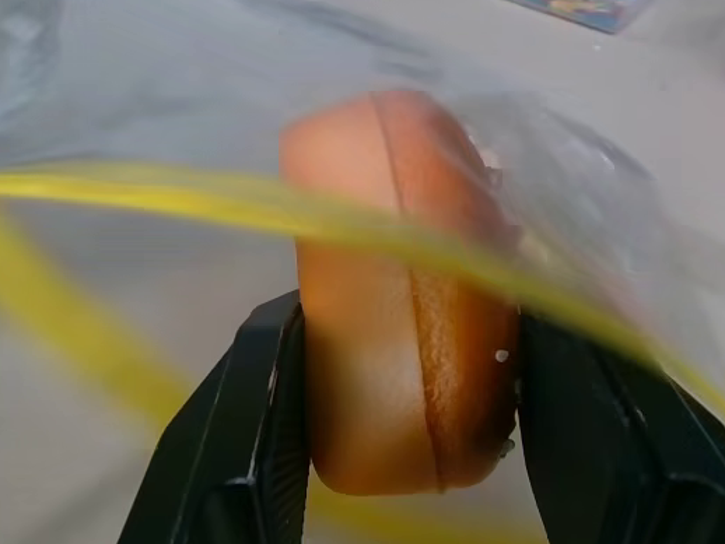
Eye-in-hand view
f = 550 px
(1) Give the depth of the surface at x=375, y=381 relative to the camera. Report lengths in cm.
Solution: It's roughly 7.5cm from the lens.
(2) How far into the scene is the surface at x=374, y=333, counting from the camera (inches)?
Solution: I'd say 3.0in.
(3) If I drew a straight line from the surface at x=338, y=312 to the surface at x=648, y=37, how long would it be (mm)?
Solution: Around 359mm, point to point.
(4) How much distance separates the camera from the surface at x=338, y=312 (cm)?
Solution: Roughly 7.7cm.
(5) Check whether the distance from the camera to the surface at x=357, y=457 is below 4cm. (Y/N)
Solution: N
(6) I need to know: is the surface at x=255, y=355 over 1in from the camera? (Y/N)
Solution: Y
